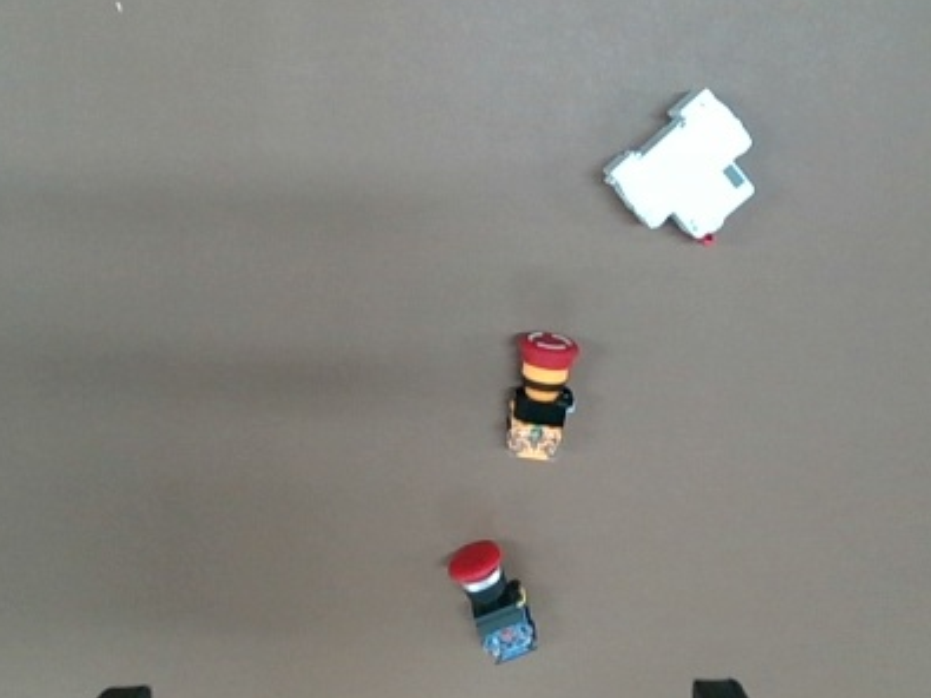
Prompt: Looking at the picture, what's the actual width of the white plastic block at (684, 175)?
Response: 0.077 m

Prompt: I'd like the distance from the camera to the white plastic block at (684, 175).
Response: 0.529 m

